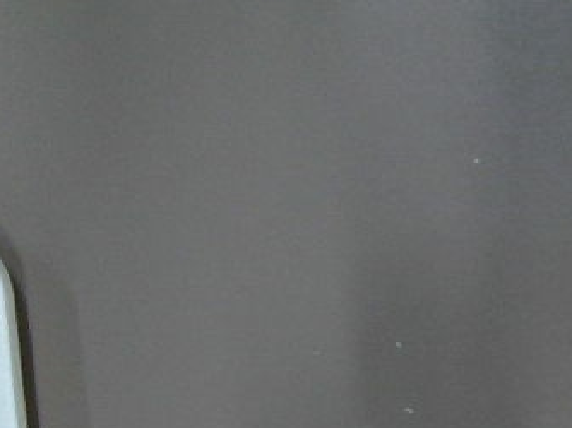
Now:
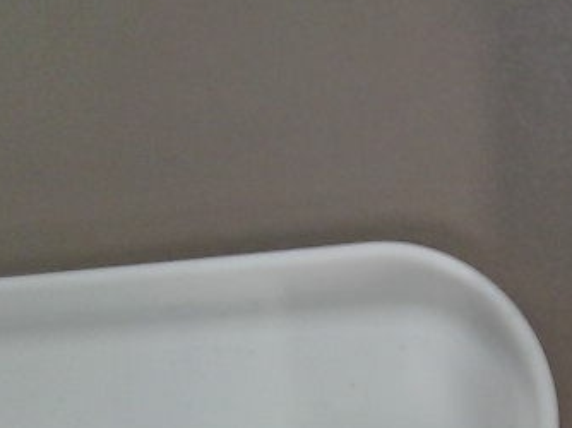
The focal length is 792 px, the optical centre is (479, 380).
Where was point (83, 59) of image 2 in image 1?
out of view
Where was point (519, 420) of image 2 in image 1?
out of view
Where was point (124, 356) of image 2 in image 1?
out of view
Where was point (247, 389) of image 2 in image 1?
out of view
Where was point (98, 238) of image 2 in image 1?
out of view
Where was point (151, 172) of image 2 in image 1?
out of view
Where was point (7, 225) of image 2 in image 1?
out of view
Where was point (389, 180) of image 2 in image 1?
out of view
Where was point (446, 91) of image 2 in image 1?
out of view
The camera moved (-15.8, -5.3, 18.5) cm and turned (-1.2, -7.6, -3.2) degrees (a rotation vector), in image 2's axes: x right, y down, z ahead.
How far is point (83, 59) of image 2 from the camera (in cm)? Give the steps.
In image 1: out of view, so can't triangulate
Estimated depth ~ 18.5 cm
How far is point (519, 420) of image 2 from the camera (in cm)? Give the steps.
In image 1: out of view, so can't triangulate
Estimated depth ~ 15.8 cm
